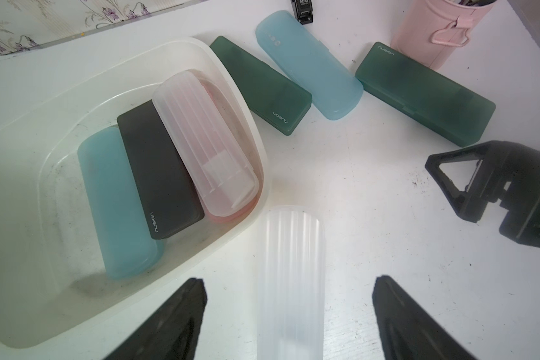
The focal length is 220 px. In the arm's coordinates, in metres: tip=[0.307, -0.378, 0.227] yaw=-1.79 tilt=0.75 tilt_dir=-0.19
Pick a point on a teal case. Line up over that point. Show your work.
Teal case: pixel (456, 112)
Where the gripper would land: (297, 248)
Offset right in the image ≈ 0.231 m
Offset up in the image ≈ 0.172 m
Image right, in the arm's axes = (cos(yaw), sin(yaw)) = (cos(-1.79), sin(-1.79)) = (-0.217, -0.976)
Image up, in the arm's axes = (-sin(yaw), cos(yaw)) = (0.976, -0.217)
Move = offset right · image right + offset up · image up = 0.231 · (-0.217, -0.976) + 0.172 · (0.976, -0.217) = (0.118, -0.263) m
Goal = tip + move = (0.307, -0.378) + (0.118, -0.263) = (0.425, -0.641) m
Length of the move = √(0.118² + (-0.263)²) = 0.288 m
Lined up before the move (within 0.02 m)? 0.288 ≥ 0.02, so no
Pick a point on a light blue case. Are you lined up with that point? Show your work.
Light blue case: pixel (299, 53)
Where the gripper would land: (297, 248)
Offset right in the image ≈ 0.008 m
Offset up in the image ≈ 0.285 m
Image right, in the arm's axes = (cos(yaw), sin(yaw)) = (cos(-1.79), sin(-1.79)) = (-0.217, -0.976)
Image up, in the arm's axes = (-sin(yaw), cos(yaw)) = (0.976, -0.217)
Move = offset right · image right + offset up · image up = 0.008 · (-0.217, -0.976) + 0.285 · (0.976, -0.217) = (0.276, -0.070) m
Goal = tip + move = (0.307, -0.378) + (0.276, -0.070) = (0.583, -0.448) m
Length of the move = √(0.276² + (-0.070)²) = 0.285 m
Lined up (within 0.02 m)? 0.285 ≥ 0.02, so no
